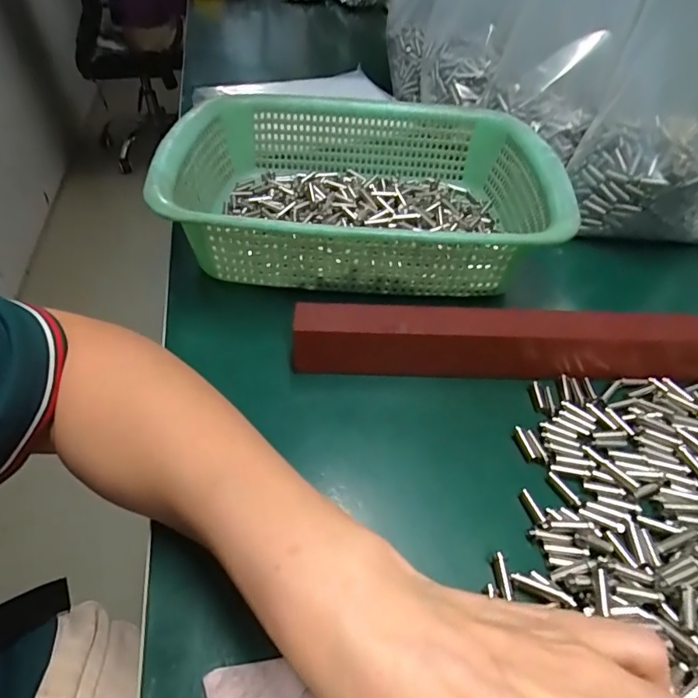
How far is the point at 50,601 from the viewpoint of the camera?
0.363 m

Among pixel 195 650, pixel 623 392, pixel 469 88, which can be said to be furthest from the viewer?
pixel 469 88

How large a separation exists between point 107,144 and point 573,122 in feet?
7.006

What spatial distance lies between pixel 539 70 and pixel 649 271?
0.213 metres

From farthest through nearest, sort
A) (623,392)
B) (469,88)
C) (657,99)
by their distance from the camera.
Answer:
(469,88), (657,99), (623,392)

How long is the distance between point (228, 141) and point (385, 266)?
0.218 meters

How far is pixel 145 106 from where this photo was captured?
1.911 m

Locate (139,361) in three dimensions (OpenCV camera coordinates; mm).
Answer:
(-109, 7, 243)

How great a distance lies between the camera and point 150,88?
1858mm

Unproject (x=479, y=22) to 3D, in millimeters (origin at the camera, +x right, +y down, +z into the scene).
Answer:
(143, -358, 513)

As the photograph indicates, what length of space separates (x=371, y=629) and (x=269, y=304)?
257 mm

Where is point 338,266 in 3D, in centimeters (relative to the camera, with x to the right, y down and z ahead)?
(-0.7, -5.8, 33.0)

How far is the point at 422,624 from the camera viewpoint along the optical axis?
0.144 metres

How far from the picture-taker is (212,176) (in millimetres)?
420

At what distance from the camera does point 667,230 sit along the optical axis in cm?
40.4

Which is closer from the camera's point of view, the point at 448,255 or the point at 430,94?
the point at 448,255

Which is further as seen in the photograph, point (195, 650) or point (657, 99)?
point (657, 99)

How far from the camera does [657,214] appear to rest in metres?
0.388

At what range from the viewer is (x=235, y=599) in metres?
0.210

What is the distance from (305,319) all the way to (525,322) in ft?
0.445

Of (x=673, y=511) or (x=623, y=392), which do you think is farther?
(x=623, y=392)

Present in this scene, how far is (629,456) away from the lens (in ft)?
0.863

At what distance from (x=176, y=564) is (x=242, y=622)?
0.130ft
